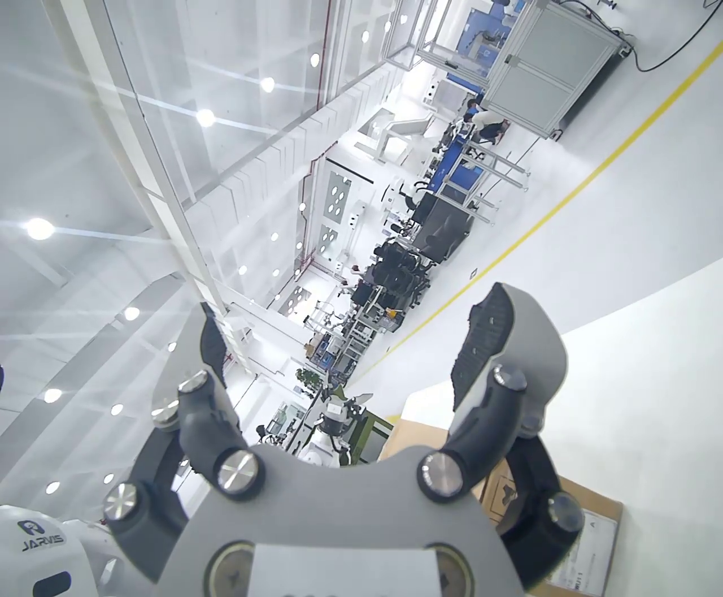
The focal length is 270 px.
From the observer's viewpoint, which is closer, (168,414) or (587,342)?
(168,414)

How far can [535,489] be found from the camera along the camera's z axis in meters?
0.065

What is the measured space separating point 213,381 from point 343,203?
565.5 centimetres

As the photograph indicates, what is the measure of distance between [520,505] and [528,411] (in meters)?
0.024

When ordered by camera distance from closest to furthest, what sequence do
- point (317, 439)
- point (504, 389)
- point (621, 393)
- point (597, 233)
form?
point (504, 389)
point (621, 393)
point (317, 439)
point (597, 233)

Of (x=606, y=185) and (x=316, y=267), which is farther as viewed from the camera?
(x=316, y=267)

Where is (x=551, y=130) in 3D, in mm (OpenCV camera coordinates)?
(2067, -1630, 2535)

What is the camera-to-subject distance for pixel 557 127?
259.5 cm

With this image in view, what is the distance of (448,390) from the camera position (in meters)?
0.722

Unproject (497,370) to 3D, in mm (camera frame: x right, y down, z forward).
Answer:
(41, 22, 72)

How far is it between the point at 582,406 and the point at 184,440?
0.479m

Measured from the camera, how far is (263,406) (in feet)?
19.950

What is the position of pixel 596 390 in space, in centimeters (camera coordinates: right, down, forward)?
(33.9, 13.8, 33.9)

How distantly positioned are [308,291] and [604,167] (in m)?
4.989

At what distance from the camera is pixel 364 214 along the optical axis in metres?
5.376

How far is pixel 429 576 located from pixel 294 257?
595.5cm

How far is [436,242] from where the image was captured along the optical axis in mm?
4446

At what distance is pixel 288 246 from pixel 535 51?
16.002 feet

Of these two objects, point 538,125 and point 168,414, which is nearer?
point 168,414

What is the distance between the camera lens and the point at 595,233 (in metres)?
1.520

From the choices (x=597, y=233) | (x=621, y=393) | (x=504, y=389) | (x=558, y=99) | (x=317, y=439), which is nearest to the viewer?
(x=504, y=389)

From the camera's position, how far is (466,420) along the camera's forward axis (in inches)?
2.66

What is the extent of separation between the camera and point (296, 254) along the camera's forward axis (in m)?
5.807
